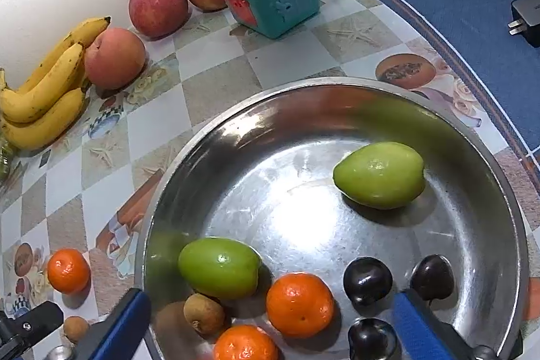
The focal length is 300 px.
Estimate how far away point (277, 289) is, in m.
0.15
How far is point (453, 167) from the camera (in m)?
0.16
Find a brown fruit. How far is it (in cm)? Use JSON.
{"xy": [203, 313], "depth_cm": 16.5}
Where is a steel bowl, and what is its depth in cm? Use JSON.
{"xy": [488, 175], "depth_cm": 13.7}
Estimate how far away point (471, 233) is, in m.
0.15
